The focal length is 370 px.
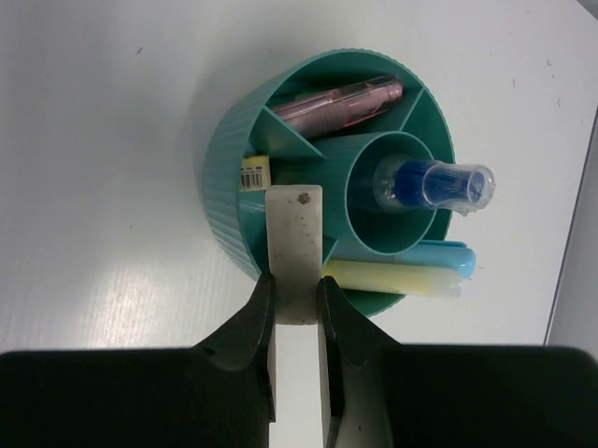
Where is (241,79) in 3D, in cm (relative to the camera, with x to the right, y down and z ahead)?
(-4.5, -10.3, 25.4)

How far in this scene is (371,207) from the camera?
0.642ft

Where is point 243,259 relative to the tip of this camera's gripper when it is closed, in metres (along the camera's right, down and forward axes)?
(-0.029, -0.006, 0.038)

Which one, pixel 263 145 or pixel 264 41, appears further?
pixel 264 41

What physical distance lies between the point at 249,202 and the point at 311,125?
69 mm

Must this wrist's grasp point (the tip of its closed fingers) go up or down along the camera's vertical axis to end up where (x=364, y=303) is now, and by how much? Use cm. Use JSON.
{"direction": "down", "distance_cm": 2.4}

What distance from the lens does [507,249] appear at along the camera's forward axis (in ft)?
1.429

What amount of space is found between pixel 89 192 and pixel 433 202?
195 millimetres

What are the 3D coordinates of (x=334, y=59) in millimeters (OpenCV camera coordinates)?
(15, -87, 188)

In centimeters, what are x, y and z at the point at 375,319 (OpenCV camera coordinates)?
(6.5, 8.6, 34.6)

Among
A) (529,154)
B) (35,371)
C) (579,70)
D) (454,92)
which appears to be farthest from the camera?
(579,70)

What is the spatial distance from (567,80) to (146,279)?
52.2cm

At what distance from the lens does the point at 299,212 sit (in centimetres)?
13.0

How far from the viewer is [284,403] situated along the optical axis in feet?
1.014

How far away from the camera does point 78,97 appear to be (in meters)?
0.209

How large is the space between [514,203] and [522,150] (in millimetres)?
61

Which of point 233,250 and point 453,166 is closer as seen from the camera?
point 453,166

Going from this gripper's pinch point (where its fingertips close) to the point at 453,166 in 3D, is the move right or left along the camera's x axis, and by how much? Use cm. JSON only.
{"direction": "right", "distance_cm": 6.7}

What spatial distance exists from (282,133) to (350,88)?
0.189 feet

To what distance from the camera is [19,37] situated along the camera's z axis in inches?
7.59

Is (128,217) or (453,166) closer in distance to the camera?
(453,166)

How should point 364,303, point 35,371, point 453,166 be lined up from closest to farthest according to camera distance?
point 35,371 < point 453,166 < point 364,303

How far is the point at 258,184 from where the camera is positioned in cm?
22.7

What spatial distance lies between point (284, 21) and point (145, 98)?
115 mm

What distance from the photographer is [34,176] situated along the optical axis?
0.669 ft

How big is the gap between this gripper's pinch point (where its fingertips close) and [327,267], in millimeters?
82

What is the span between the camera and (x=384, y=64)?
0.660 feet
